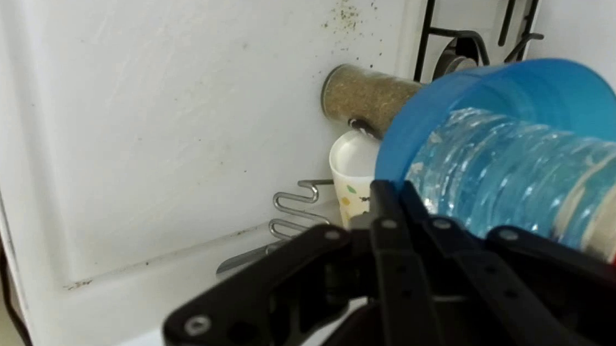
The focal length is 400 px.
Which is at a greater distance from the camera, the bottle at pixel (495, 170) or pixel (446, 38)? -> Pixel (446, 38)
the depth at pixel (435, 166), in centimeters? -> 18.2cm
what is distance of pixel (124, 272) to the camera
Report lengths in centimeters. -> 23.6cm
